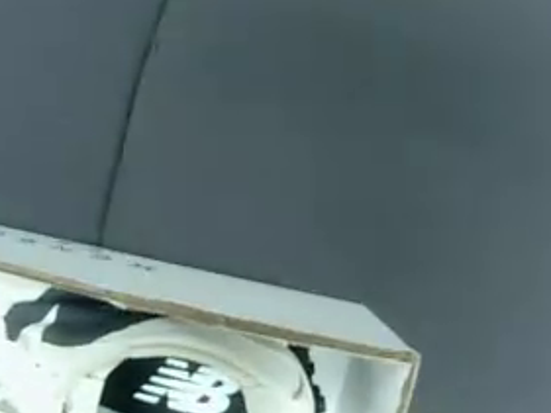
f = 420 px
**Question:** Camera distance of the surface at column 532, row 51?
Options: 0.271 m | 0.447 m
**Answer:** 0.271 m

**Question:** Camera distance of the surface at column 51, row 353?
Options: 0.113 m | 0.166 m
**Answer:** 0.166 m

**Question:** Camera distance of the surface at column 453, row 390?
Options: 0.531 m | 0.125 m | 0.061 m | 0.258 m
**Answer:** 0.258 m

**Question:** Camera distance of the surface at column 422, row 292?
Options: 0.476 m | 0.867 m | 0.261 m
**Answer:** 0.261 m

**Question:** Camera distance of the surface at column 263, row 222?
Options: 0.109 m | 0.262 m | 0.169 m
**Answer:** 0.262 m

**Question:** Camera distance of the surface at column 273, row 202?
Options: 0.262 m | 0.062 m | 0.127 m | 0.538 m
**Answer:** 0.262 m

